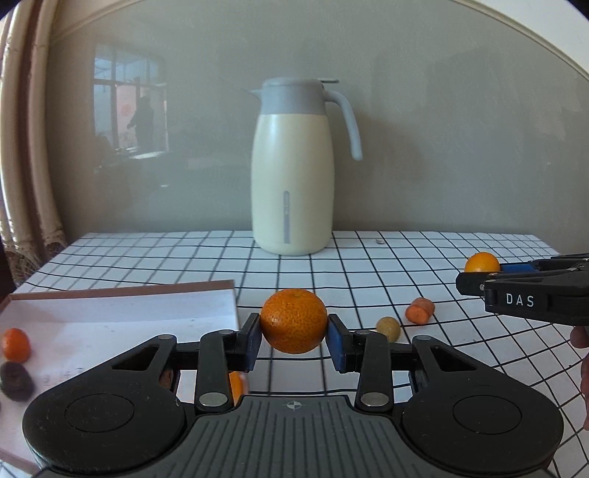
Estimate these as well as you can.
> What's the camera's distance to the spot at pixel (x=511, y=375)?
7.6 inches
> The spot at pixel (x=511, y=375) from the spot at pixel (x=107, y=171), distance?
30.1 inches
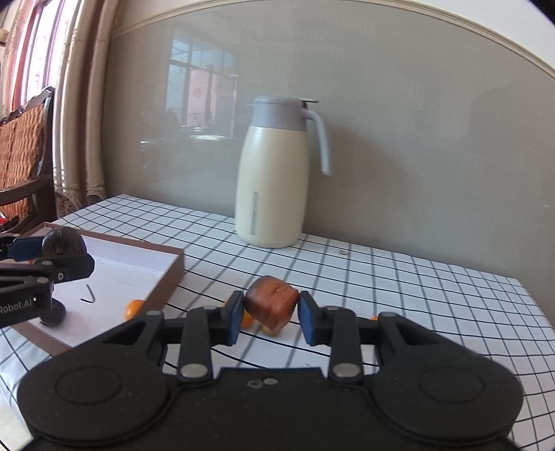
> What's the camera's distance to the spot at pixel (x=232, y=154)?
22.5 inches
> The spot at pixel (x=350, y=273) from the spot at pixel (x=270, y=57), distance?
18.7 inches
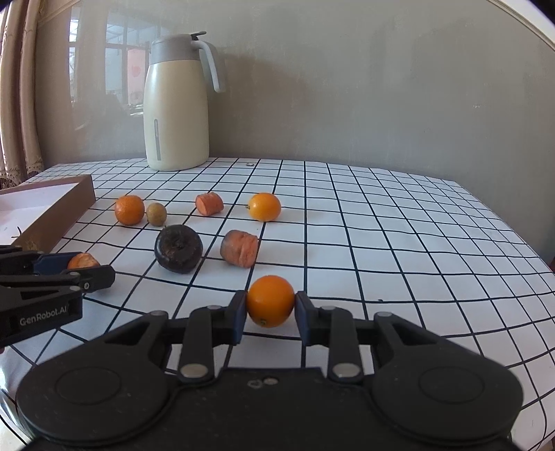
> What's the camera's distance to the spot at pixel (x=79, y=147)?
22.9 inches
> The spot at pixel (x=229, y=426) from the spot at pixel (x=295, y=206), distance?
12.2 inches
